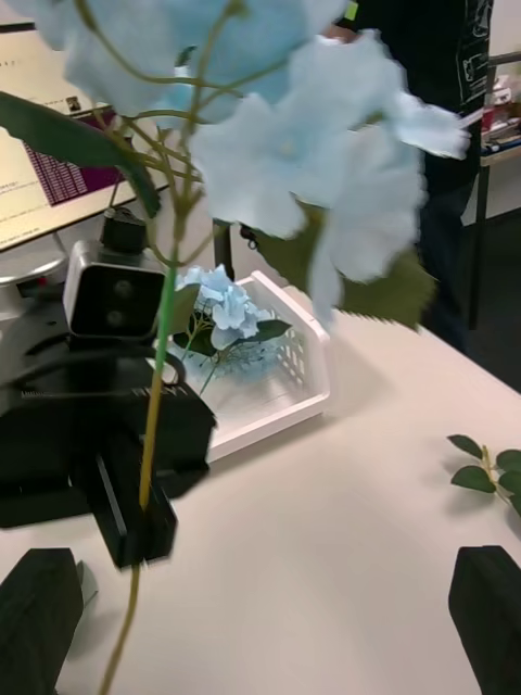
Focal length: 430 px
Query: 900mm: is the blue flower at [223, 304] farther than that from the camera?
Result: no
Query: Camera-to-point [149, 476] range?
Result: 178mm
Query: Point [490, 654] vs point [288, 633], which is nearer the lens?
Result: point [490, 654]
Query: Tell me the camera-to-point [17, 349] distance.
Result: 226mm
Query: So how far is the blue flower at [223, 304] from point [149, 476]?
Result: 432mm
